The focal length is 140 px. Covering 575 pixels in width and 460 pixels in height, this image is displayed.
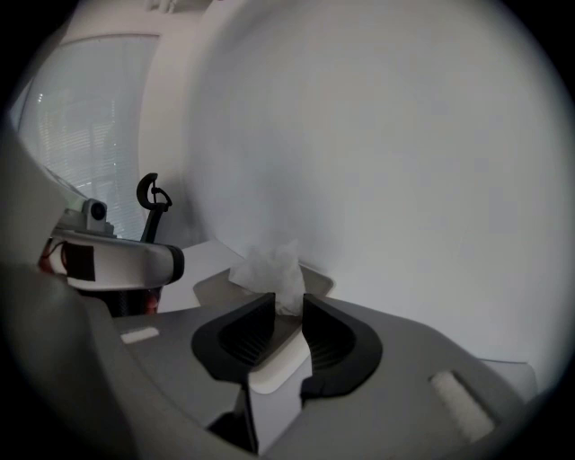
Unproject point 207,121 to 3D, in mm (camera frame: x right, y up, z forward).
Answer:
(-255, 338, 325)

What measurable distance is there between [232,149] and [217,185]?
129mm

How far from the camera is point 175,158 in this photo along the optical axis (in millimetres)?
729

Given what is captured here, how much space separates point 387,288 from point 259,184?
0.790ft

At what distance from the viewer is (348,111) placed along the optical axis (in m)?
0.106

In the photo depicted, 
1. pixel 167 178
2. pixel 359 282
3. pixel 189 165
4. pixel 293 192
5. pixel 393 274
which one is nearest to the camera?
pixel 393 274

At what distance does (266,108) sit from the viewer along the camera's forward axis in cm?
17.2

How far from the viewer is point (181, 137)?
1.970ft

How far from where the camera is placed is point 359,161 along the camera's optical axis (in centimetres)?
11.6

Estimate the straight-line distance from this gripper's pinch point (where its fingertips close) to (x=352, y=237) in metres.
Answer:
0.096

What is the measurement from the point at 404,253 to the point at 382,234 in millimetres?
29

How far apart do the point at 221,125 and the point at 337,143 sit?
1.038 ft

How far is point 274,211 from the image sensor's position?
8.57 inches

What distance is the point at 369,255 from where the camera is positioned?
0.436 feet

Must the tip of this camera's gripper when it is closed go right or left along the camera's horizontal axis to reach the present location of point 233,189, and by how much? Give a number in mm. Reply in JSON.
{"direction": "left", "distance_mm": 122}

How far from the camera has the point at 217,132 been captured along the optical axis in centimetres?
29.3

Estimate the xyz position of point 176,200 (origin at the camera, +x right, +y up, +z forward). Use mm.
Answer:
(-806, 201, 803)

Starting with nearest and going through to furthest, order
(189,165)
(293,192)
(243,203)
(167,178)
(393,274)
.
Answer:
(393,274) → (293,192) → (243,203) → (189,165) → (167,178)

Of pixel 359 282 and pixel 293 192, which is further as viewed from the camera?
pixel 293 192

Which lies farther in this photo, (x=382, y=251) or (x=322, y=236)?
(x=322, y=236)

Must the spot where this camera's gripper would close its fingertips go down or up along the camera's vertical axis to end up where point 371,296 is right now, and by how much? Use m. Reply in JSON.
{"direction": "down", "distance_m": 0.029}

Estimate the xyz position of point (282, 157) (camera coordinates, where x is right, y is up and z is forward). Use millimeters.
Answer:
(-9, 100, 179)

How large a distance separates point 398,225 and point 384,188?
0.122ft

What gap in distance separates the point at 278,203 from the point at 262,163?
7.2 centimetres

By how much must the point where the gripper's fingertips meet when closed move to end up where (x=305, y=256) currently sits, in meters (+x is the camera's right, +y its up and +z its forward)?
(0.032, 0.012, 0.088)

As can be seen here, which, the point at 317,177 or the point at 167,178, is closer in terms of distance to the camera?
the point at 317,177

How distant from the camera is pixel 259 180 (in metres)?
0.225
